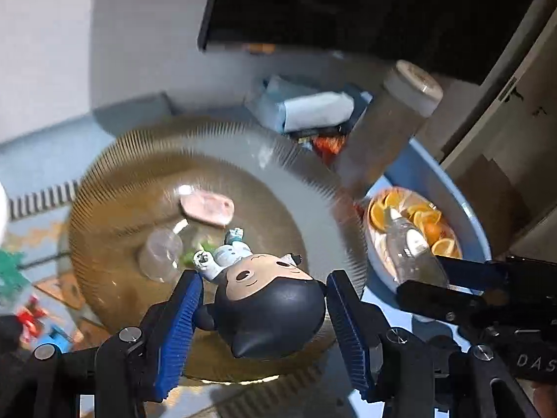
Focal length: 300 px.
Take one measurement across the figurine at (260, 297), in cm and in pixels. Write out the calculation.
True size ~ 4.1 cm
Edges: (215, 297), (324, 299)
Size in the image = sqrt((324 - 215)**2 + (299 - 297)**2) = 109 px
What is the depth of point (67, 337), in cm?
20.2
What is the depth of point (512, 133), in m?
2.356
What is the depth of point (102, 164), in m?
0.253
